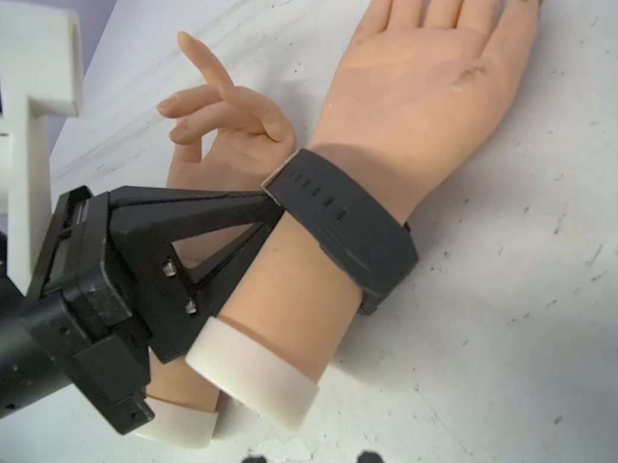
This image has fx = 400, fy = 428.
Prompt: Does pixel (186, 457) lie farther from the camera than pixel (96, 269)? Return JSON.
Response: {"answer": true}

Prompt: the depth at pixel (67, 269) in centimeters? Return JSON.
Response: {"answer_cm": 13.2}

Prompt: Which has the lower depth value, pixel (32, 149) or pixel (462, 295)? Return JSON.
Response: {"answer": "pixel (32, 149)"}

